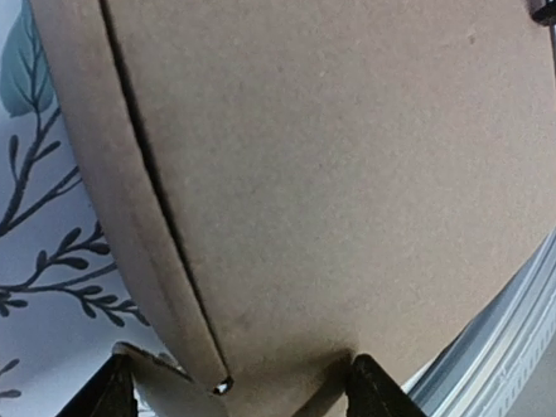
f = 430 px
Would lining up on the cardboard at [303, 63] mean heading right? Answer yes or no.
Yes
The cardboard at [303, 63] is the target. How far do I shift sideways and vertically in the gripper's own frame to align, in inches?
0.4 in to the right, 2.8 in up
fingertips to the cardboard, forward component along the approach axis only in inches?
Approximately 0.6 in
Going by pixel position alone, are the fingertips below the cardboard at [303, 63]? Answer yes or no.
Yes
